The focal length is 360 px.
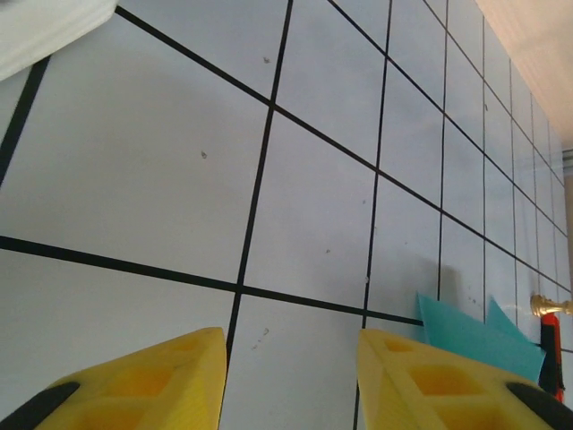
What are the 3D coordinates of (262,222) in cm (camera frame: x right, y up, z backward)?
(-1.1, -0.3, -18.1)

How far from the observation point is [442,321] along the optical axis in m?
0.270

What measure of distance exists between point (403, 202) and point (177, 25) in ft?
0.646

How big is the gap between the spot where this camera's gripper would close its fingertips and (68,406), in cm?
5.2

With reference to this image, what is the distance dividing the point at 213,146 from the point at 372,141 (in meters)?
0.132

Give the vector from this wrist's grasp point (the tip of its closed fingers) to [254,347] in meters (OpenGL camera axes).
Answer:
(-0.016, -0.028, -0.076)

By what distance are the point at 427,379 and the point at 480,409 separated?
0.51 inches

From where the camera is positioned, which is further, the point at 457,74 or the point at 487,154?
the point at 487,154

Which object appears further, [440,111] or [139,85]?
[440,111]

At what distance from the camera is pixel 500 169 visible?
17.20 inches

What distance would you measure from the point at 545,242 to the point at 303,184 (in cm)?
52.3

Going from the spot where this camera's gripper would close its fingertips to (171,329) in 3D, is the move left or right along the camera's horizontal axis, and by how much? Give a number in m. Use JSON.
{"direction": "left", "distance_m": 0.048}

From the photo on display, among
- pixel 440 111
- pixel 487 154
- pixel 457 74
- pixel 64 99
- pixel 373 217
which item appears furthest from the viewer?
pixel 487 154

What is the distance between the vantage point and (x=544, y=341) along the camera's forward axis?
1.548 ft

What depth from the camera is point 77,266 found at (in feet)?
0.408

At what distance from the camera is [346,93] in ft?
0.789

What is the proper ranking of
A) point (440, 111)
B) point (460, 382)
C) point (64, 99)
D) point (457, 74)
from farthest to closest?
point (457, 74) → point (440, 111) → point (64, 99) → point (460, 382)

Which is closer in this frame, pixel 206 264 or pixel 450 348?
pixel 206 264

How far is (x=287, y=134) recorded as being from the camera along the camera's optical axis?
200mm

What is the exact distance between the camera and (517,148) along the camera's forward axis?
49.2 cm

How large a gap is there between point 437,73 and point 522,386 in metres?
0.342

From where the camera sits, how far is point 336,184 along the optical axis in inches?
8.79

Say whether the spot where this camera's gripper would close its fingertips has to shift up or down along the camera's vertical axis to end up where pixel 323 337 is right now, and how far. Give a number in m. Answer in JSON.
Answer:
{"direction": "down", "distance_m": 0.034}

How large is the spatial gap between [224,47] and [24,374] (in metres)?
0.159

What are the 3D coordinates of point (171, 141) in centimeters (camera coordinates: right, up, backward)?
(-4.9, 3.3, -15.3)

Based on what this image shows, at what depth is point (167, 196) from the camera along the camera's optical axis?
150 mm

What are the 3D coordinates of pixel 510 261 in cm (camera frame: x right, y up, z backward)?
(27.6, -5.4, -42.8)
